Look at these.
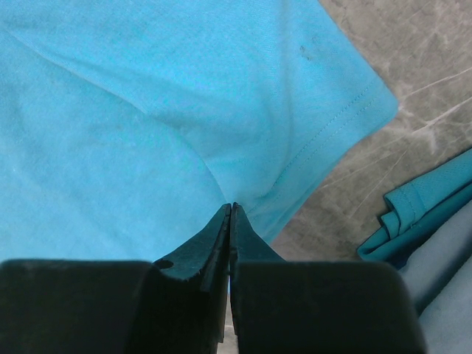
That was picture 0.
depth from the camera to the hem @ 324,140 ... 16.4 cm
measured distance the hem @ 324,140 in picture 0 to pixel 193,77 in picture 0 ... 8.0 cm
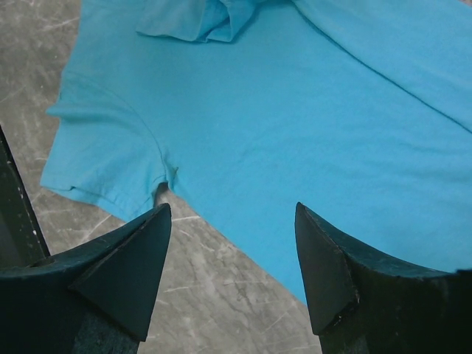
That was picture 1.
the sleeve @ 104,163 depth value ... 35.1 cm
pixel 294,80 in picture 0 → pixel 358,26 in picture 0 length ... 4.3 cm
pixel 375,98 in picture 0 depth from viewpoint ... 15.6 cm
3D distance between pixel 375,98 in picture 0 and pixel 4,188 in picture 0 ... 20.2 cm
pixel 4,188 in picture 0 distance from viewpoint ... 14.9 cm
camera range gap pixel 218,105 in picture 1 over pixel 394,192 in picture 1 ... 4.6 cm
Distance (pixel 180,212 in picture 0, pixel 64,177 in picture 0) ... 6.5 cm
